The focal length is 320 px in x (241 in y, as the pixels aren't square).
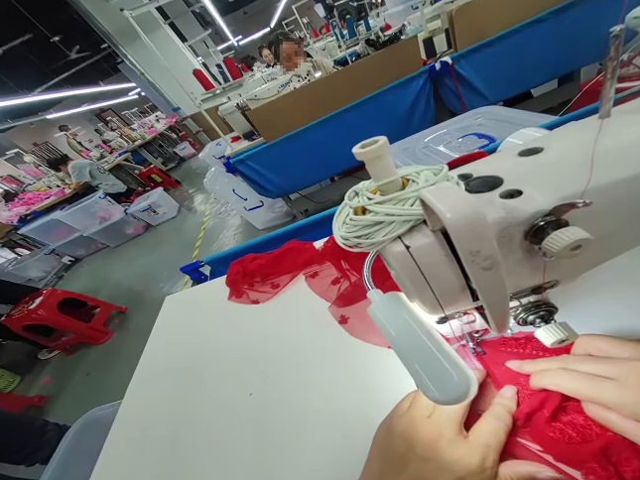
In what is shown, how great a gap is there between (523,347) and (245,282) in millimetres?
417

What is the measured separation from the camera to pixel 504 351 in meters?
0.26

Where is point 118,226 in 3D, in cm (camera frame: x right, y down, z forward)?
(-223.9, -16.9, 378.1)

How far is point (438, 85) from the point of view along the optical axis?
1520 millimetres

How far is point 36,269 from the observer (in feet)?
13.71

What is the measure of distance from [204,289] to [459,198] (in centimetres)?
54.8

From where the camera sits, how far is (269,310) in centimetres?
45.3

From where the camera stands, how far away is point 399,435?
0.19 m

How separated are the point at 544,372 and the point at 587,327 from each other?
0.09m

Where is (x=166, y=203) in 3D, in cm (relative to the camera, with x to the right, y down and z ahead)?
(-176.1, -54.1, 390.6)

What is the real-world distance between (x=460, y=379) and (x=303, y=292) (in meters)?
0.34

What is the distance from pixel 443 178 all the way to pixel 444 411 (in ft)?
0.67

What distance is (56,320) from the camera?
6.532 ft

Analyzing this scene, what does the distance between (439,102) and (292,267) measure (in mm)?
1572

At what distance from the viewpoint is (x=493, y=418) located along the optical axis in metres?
0.20

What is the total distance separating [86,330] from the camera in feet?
6.71

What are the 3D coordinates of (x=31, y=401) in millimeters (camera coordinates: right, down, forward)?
(-1785, 1338, 1939)

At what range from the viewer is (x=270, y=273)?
52.7cm
